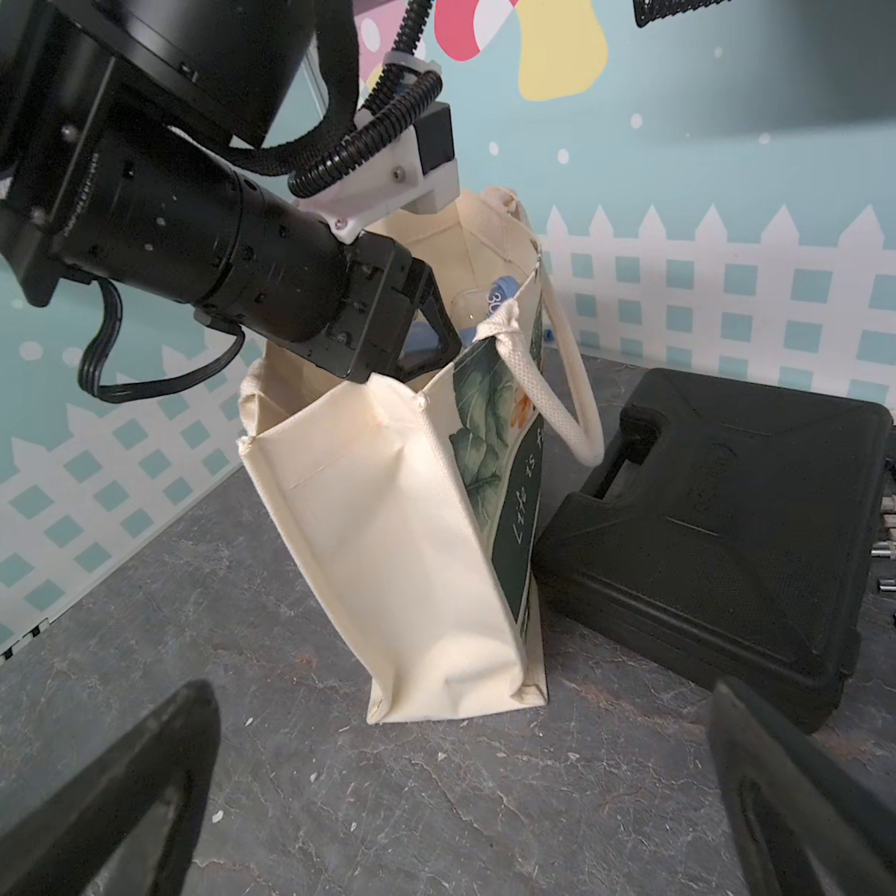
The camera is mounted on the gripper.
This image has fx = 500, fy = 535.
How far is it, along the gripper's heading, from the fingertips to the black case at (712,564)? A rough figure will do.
19 cm

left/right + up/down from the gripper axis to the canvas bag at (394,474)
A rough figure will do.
left by 4 cm; down by 4 cm

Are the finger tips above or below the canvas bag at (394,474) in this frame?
below

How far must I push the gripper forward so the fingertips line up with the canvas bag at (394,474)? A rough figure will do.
16 cm

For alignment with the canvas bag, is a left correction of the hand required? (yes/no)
yes

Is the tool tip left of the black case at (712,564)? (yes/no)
yes

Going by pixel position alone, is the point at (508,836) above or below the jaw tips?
below

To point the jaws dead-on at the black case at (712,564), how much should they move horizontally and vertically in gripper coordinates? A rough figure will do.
right by 16 cm; down by 12 cm

